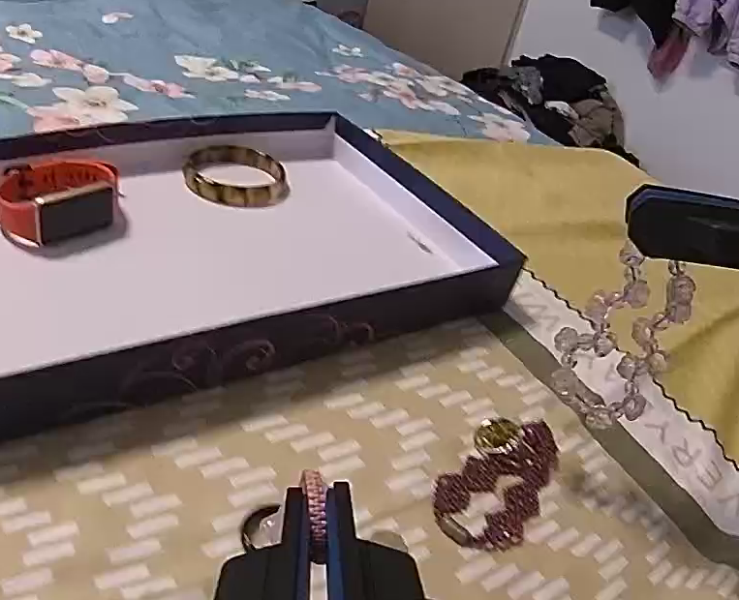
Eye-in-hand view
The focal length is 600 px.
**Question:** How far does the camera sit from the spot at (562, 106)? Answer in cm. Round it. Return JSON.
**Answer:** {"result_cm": 168}

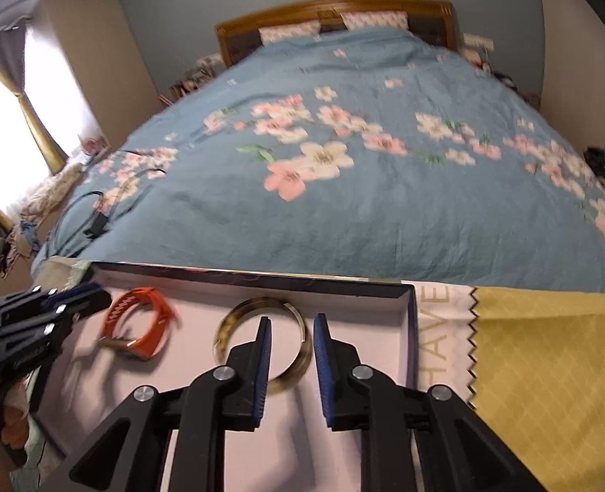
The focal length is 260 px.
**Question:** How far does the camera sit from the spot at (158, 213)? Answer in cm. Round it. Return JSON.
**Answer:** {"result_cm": 39}

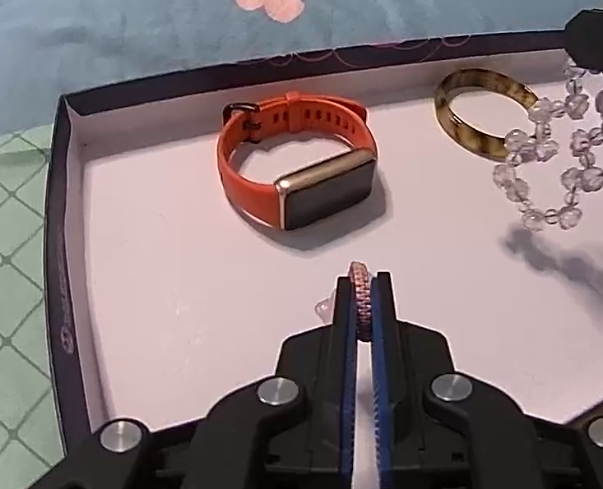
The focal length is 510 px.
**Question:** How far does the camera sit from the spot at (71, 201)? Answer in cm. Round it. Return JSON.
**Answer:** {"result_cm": 19}

